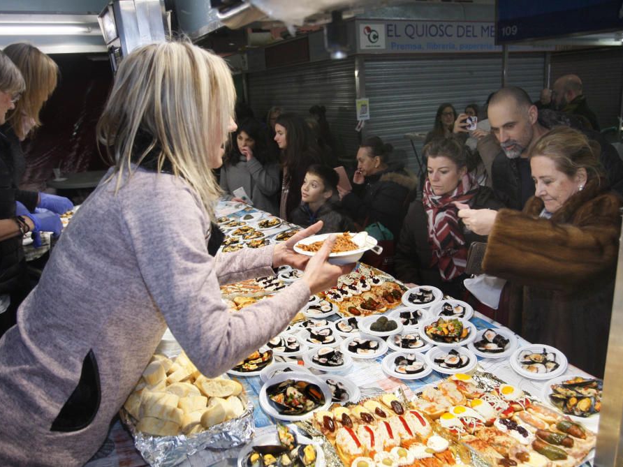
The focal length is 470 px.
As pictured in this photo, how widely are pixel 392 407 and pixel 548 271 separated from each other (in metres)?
1.35

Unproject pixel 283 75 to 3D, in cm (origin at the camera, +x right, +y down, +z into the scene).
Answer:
(-29, -169, 504)

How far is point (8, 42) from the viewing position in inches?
205

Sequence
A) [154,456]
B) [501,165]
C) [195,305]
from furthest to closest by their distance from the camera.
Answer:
[501,165], [154,456], [195,305]

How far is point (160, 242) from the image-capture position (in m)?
1.08

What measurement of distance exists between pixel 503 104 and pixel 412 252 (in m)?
1.25

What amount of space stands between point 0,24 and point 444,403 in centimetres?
532

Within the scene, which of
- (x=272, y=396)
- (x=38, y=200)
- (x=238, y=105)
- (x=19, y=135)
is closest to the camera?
(x=272, y=396)

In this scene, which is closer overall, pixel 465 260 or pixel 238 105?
pixel 465 260

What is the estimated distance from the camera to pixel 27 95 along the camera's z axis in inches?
128

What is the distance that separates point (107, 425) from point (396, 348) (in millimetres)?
1143

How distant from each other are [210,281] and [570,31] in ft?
7.99

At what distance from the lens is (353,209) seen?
409 cm

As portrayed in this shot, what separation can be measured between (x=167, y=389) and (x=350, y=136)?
3016 mm

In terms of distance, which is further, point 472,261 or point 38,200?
point 38,200

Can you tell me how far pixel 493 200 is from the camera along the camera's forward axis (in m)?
2.81

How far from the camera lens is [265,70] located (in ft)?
17.5

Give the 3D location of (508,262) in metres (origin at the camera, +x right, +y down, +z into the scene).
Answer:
(1.10, 0.16, 2.58)

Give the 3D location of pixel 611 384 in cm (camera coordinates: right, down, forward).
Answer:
(72, 36, 111)

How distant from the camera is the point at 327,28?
183 cm

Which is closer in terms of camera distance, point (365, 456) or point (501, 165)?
point (365, 456)

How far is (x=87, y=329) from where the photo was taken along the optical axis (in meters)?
1.20

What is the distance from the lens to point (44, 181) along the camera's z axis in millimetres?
7536
